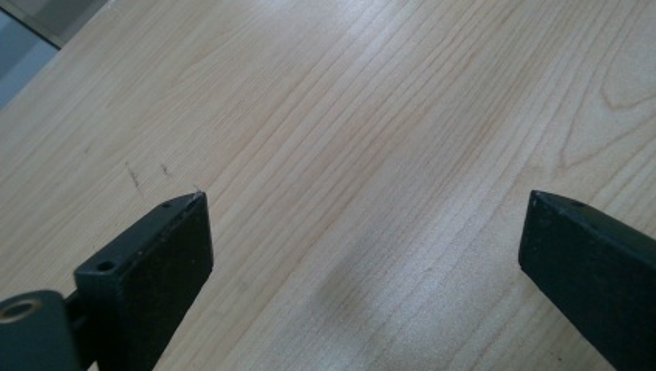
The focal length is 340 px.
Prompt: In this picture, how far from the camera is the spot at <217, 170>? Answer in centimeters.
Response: Somewhere near 19.1 centimeters.

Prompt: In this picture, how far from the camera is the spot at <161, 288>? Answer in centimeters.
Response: Somewhere near 7.2 centimeters.

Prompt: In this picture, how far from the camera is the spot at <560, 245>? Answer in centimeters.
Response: Somewhere near 7.6 centimeters.

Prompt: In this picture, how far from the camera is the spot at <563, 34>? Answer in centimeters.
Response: Somewhere near 14.3 centimeters.

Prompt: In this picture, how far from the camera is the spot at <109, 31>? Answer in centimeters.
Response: Somewhere near 34.4 centimeters.

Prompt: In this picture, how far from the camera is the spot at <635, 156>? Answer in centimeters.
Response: Somewhere near 11.5 centimeters.

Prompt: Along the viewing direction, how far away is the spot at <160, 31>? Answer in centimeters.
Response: About 29.6 centimeters.

